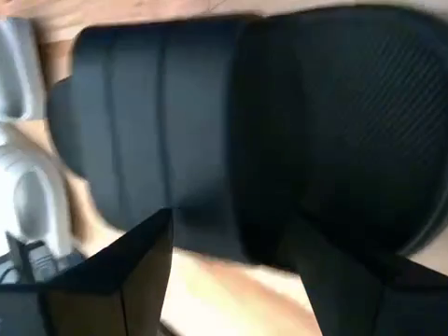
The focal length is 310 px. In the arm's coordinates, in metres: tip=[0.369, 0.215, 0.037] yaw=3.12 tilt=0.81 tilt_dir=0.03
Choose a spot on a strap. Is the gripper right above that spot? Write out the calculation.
Strap: pixel (155, 122)
Going straight down, the gripper lands at: (234, 220)
Gap right in the image ≈ -0.024 m
Gap up in the image ≈ 0.034 m
Image right, in the arm's axes = (cos(yaw), sin(yaw)) = (cos(3.12), sin(3.12)) = (-1.000, 0.022)
Image up, in the arm's axes = (-sin(yaw), cos(yaw)) = (-0.022, -1.000)
Move = gap right × image right + gap up × image up = -0.024 × (-1.000, 0.022) + 0.034 × (-0.022, -1.000) = (0.023, -0.035) m
New position = tip + move = (0.369, 0.215) + (0.023, -0.035) = (0.392, 0.180) m
Length of the move = √(0.023² + (-0.035)²) = 0.042 m
Lined up (within 0.02 m)? 0.042 ≥ 0.02, so no
